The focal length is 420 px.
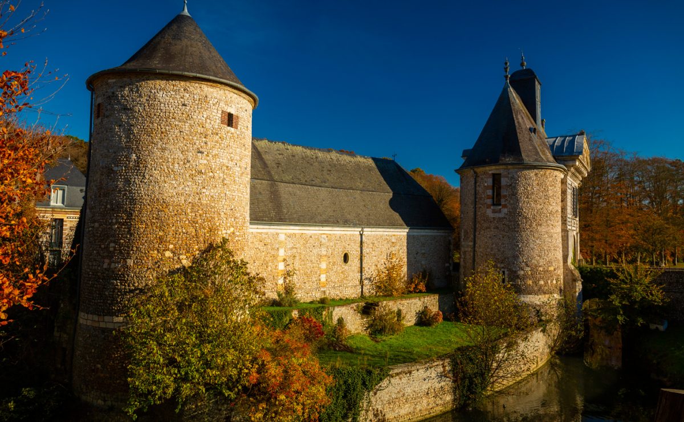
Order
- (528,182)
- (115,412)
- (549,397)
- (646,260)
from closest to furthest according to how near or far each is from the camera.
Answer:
(115,412)
(549,397)
(528,182)
(646,260)

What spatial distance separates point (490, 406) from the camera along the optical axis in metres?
14.8

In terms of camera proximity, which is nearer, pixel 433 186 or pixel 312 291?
pixel 312 291

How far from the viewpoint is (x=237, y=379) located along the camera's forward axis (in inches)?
403

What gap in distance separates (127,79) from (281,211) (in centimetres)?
808

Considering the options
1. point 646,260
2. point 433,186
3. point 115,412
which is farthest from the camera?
point 433,186

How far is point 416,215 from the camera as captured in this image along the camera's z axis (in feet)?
77.4

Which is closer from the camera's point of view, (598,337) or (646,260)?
(598,337)

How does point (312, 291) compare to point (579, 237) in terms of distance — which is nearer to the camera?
point (312, 291)

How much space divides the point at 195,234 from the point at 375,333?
357 inches

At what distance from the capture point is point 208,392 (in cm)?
1015

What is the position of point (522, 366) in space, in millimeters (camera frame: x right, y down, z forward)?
(7305, 6293, 16938)

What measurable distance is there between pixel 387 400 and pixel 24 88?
11.7m

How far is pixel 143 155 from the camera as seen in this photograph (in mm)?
11523

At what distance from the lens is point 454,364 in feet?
46.5

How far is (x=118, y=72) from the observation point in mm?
11625

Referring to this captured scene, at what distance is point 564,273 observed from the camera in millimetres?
20500

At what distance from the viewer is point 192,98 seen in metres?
11.9

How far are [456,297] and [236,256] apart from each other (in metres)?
12.8

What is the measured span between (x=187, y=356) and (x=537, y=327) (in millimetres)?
14796

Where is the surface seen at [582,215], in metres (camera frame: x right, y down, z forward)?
(16.99, 0.34, 29.67)

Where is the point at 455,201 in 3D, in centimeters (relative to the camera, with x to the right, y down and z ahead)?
(999, -83, 3706)

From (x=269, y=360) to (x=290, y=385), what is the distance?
31.7 inches
